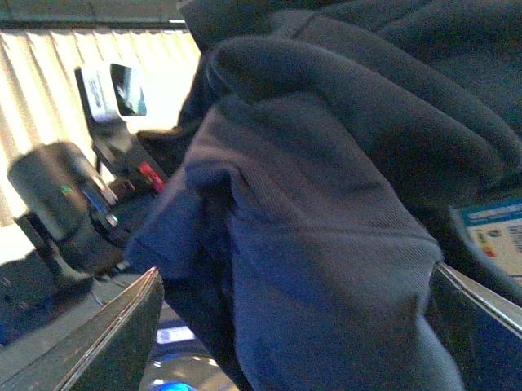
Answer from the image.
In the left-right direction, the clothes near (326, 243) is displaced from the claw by 1.2 centimeters right.
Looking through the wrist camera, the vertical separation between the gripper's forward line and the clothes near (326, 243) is 0.8 centimeters up.
